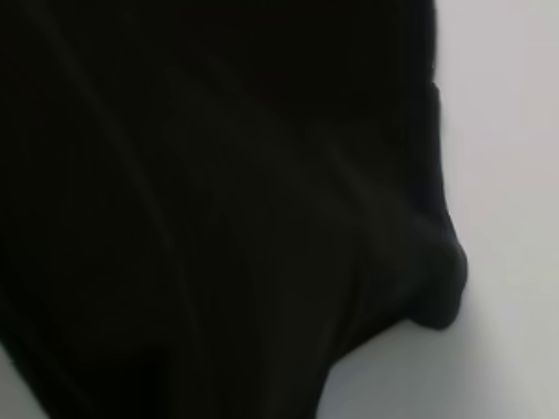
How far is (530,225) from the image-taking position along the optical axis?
0.364 m

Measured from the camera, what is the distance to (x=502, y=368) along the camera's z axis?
362mm

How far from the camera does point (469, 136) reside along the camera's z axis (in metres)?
0.357

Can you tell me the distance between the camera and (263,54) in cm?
32.1

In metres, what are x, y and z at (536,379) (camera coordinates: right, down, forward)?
(0.081, 0.054, 0.365)

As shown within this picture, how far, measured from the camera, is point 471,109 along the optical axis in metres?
0.358

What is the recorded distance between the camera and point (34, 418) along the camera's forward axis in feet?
1.026

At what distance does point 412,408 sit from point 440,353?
1.9 cm

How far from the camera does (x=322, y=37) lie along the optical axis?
0.329m

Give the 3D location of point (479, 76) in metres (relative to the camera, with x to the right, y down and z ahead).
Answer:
(0.062, -0.042, 0.358)

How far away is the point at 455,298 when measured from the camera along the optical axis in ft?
1.150

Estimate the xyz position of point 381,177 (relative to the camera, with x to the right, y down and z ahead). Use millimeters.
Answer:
(30, -10, 335)

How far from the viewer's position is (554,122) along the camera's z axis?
0.367 m
